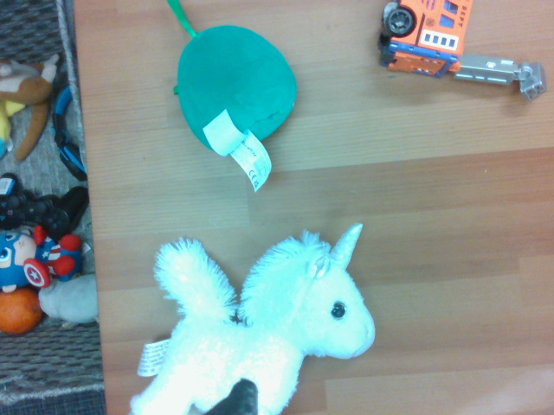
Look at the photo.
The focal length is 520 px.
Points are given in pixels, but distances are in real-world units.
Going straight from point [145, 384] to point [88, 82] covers 25.2 cm.
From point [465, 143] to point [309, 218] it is 13.6 cm.
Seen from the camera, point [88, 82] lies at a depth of 43.7 cm.
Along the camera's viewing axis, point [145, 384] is 43.0 cm out.
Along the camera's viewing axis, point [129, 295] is 43.0 cm out.
